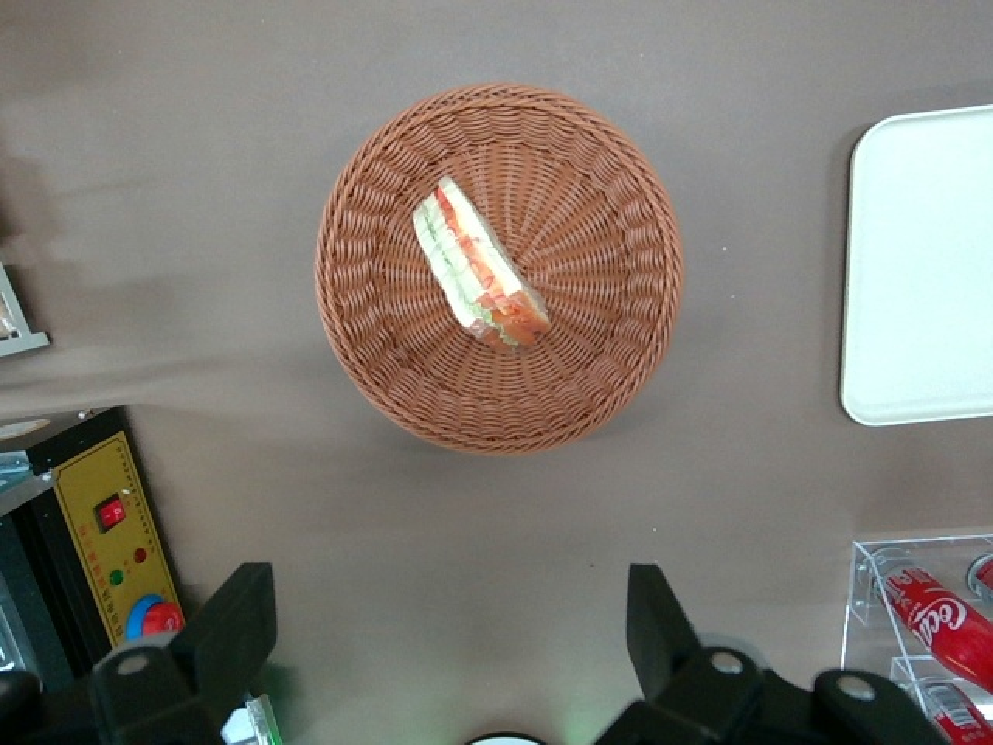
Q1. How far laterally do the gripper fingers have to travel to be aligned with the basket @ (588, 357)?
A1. right: 9.2cm

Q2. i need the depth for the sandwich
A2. 42.1cm

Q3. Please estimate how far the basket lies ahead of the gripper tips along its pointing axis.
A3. 37.4cm

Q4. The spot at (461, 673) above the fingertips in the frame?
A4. no

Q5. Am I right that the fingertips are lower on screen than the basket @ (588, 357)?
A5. yes

